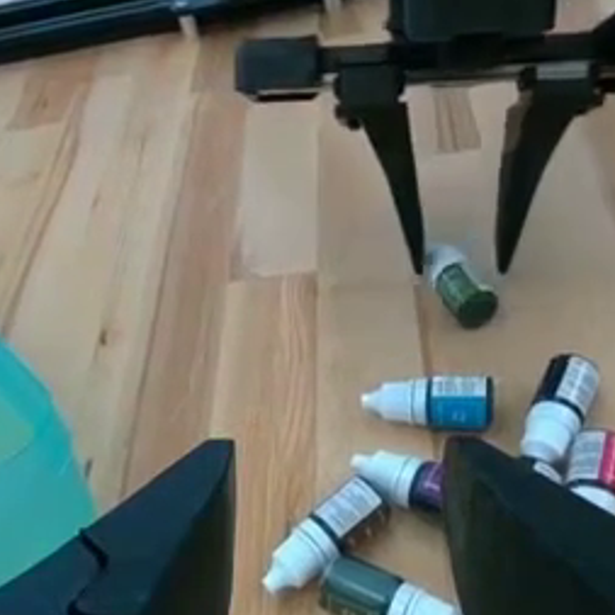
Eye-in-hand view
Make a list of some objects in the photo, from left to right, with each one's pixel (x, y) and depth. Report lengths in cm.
1. purple paint bottle: [402, 480]; 26.7 cm
2. blue paint bottle: [465, 404]; 28.2 cm

